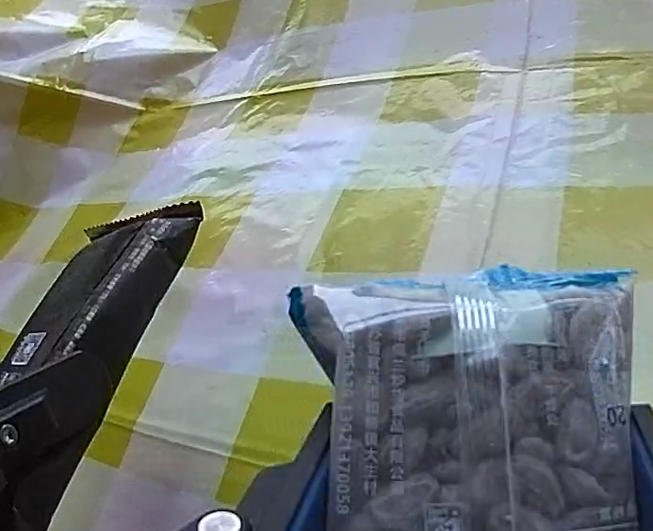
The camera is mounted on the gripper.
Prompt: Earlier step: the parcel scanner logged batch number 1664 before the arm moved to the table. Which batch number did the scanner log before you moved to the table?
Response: Batch number 1664

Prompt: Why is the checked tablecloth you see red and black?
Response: The tablecloth is not red and black; its checks are yellow-green and whitish.

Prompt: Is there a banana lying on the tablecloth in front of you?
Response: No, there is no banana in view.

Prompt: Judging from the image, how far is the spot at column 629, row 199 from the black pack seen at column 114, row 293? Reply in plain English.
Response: The Euclidean distance from the spot at column 629, row 199 to the black pack seen at column 114, row 293 measures 20.3 cm.

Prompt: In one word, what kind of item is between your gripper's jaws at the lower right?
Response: Packet

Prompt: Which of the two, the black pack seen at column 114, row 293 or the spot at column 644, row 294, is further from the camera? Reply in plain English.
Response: Between the black pack seen at column 114, row 293 and the spot at column 644, row 294, the greater distance from the camera belongs to the spot at column 644, row 294.

